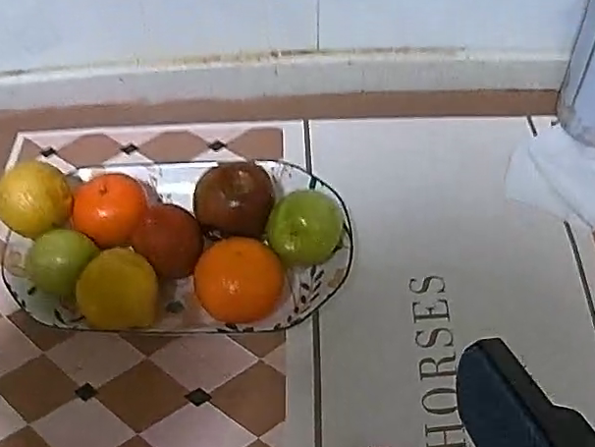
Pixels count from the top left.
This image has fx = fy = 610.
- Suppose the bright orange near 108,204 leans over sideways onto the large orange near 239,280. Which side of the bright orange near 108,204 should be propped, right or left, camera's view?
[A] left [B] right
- B
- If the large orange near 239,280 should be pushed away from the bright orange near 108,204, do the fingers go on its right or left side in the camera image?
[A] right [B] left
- B
